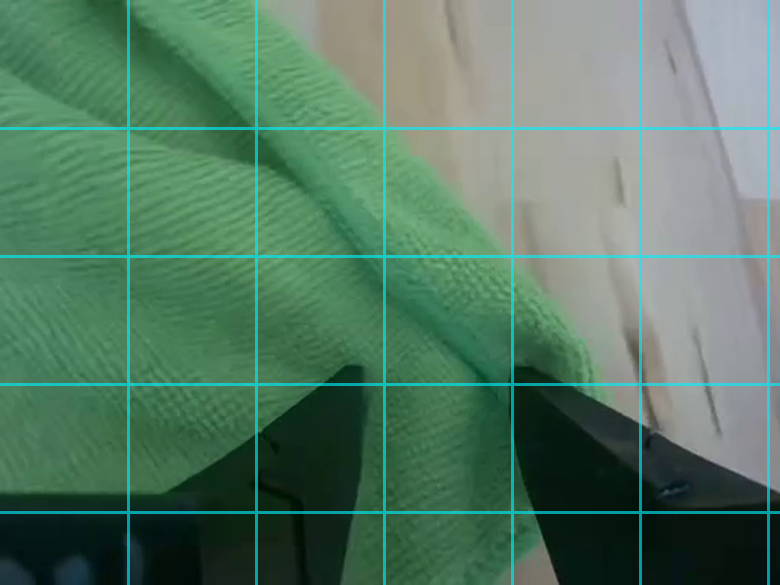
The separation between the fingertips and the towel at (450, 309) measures 0.016 m.
